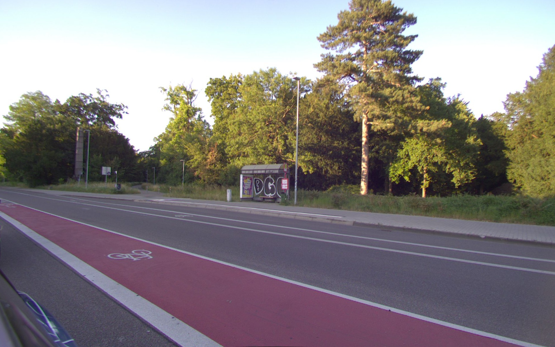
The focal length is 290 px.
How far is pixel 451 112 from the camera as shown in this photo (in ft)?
125

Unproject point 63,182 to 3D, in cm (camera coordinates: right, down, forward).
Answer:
(-4169, 196, 5731)

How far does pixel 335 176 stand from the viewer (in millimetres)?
45257

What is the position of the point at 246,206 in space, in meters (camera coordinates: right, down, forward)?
(-1.81, 2.20, 19.34)

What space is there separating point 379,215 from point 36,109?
237ft

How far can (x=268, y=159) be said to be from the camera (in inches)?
1371

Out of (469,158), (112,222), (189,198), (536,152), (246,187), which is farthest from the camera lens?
(469,158)

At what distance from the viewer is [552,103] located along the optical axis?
28.2m

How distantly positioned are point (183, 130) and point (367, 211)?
45.3 m

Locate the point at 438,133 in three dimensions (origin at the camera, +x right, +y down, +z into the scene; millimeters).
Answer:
(19174, -4379, 33408)

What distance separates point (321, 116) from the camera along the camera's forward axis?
1869 inches

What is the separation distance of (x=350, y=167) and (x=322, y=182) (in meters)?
5.60

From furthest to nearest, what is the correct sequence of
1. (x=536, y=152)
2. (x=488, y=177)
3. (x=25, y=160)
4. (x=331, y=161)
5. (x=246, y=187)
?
(x=488, y=177) → (x=25, y=160) → (x=331, y=161) → (x=536, y=152) → (x=246, y=187)

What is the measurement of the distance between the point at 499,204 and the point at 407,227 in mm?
6571

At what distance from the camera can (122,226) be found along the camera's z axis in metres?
10.1

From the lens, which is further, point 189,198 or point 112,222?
point 189,198

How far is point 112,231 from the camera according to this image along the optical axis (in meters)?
8.93

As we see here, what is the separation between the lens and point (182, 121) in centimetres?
5387

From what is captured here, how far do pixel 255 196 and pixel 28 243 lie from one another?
1823 cm

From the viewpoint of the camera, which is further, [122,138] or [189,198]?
[122,138]

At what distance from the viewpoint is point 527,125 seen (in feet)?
129

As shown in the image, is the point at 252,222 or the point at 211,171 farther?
the point at 211,171

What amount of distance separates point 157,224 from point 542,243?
12113 millimetres
